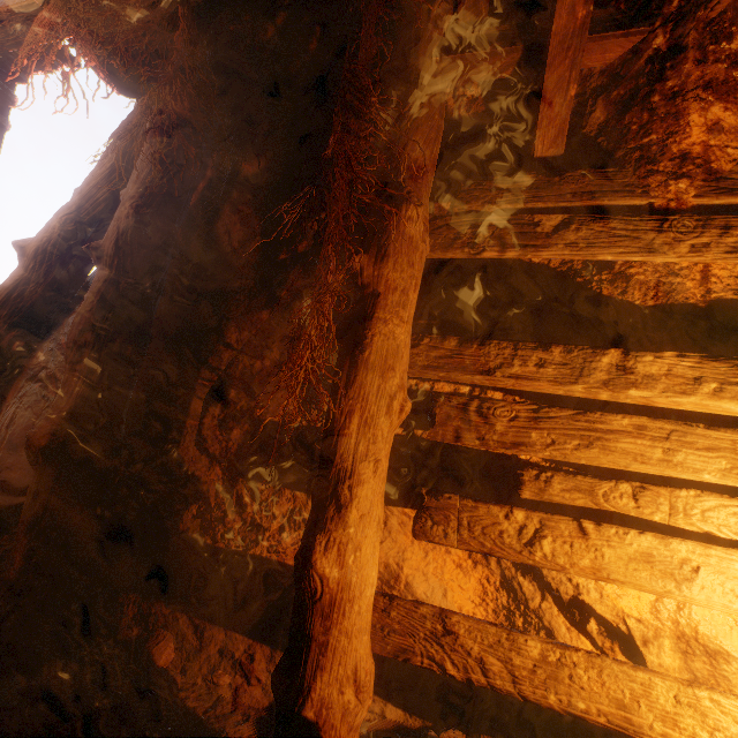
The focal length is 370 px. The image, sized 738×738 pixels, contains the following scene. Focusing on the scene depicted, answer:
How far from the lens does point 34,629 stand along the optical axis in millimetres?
2143

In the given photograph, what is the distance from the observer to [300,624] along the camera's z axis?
1.54 meters

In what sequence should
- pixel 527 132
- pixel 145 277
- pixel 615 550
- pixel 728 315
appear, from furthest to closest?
1. pixel 145 277
2. pixel 527 132
3. pixel 728 315
4. pixel 615 550

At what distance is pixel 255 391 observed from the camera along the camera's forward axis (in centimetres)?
261

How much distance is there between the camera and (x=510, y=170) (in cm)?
228

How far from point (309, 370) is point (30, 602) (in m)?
2.31

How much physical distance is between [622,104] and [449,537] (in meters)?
2.38

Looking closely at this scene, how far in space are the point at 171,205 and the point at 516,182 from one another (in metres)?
2.38

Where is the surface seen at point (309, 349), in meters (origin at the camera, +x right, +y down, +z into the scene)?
(-0.24, -0.08, 1.50)

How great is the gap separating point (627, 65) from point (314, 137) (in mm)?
1809

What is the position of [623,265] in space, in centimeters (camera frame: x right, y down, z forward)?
(132, -54, 192)

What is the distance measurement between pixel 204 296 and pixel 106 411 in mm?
1020

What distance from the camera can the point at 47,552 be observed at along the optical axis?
2213 mm

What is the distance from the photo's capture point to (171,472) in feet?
8.80

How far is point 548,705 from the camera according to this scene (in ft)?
5.04

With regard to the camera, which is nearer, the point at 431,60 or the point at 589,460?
the point at 589,460

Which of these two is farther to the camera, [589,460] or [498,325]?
[498,325]

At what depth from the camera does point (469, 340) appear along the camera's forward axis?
1.93 m

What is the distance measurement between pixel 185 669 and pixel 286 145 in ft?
11.7

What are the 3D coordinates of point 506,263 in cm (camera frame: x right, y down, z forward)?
(84, -65, 226)

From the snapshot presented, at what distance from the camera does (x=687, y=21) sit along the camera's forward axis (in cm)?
166

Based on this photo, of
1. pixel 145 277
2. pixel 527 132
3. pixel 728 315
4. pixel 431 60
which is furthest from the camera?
pixel 145 277
